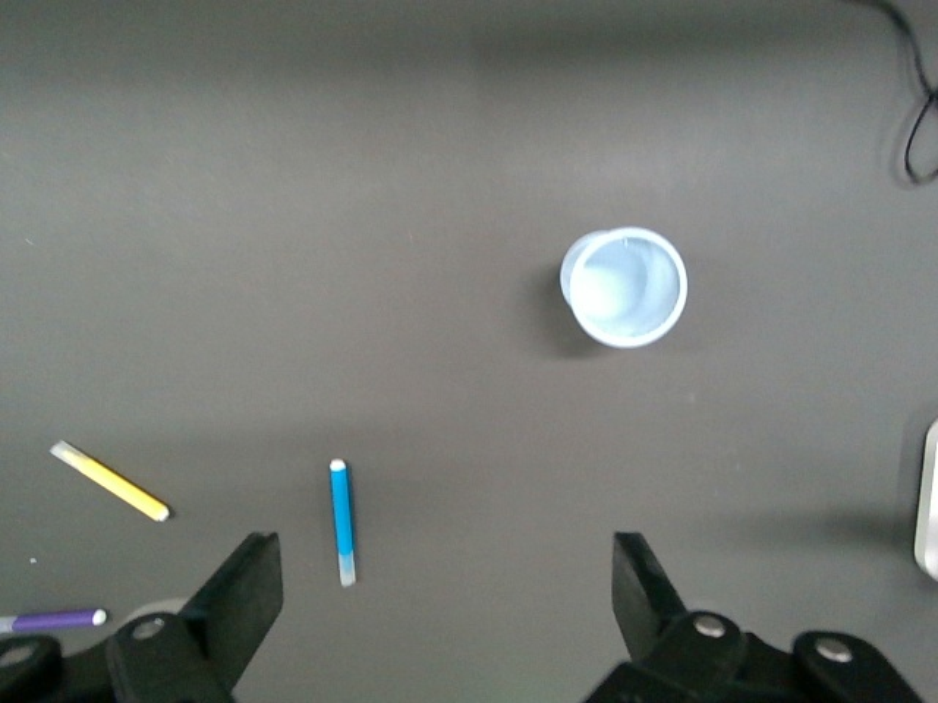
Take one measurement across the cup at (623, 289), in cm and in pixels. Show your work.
Actual size ≈ 9.3 cm
Edge pixels: (623, 227), (623, 347)
Size in the image = 347 - 227 = 120 px
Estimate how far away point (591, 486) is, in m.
0.568
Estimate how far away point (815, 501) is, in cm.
55.9
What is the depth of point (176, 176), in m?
0.533
